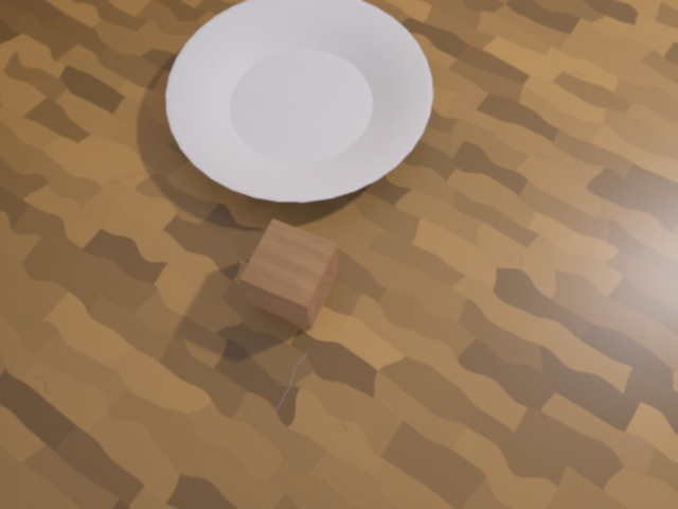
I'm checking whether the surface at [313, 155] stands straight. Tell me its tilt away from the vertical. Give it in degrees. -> 90
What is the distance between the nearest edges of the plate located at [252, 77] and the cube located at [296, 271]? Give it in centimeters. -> 1.8
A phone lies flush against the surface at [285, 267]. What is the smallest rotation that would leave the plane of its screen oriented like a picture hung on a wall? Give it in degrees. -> 90
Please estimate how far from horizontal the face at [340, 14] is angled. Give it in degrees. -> 26
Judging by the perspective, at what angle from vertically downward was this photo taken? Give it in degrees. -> 24
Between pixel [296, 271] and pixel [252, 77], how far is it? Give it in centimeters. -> 14.9
